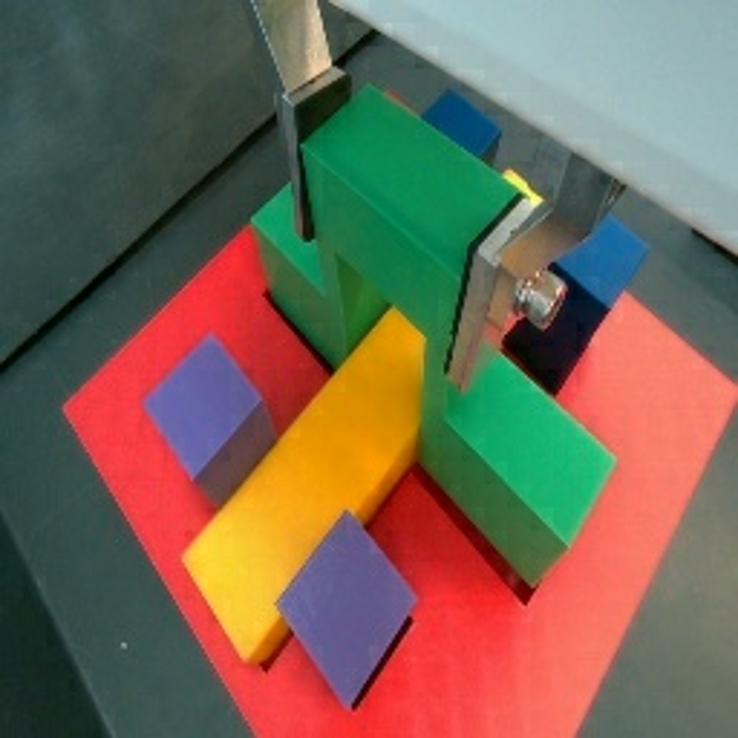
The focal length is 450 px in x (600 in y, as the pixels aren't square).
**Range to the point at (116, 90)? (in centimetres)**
It's about 28.9 centimetres away.

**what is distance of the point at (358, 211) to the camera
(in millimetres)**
I'd say 138 millimetres.

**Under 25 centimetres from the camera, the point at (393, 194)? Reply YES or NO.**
YES

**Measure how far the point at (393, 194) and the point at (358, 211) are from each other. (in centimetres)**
Close to 1.2 centimetres.

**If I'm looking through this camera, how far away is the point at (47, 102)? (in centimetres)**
The camera is 27.2 centimetres from the point at (47, 102).

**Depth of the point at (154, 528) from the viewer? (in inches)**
Estimated at 7.6 inches.

